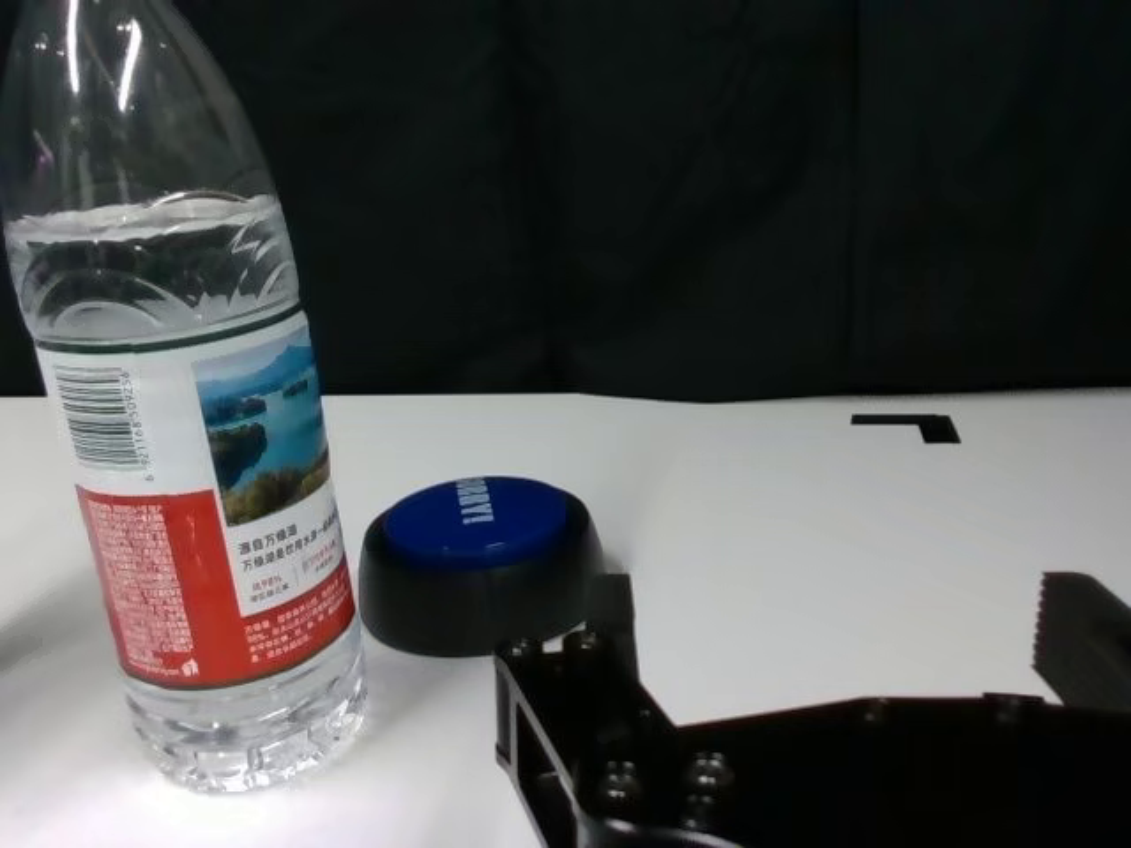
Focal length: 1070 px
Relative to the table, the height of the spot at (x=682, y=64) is 17.4 centimeters.
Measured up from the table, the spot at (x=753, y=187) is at 11.4 centimeters.
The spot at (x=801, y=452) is 0.0 centimeters above the table.
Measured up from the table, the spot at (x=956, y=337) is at 3.2 centimeters.
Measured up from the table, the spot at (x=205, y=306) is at 13.1 centimeters.
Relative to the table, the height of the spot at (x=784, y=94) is 15.6 centimeters.
